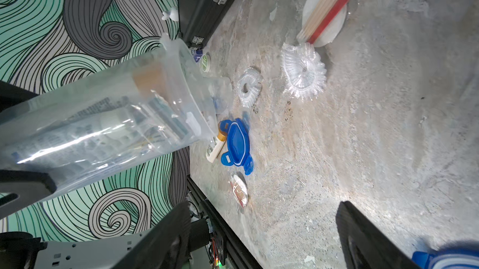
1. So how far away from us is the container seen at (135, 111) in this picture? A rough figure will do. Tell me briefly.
I'd estimate 124 mm.
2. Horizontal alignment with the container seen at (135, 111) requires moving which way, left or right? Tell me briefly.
From what I can see, left.
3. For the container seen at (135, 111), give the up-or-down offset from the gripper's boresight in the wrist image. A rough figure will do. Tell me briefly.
About 30 mm up.
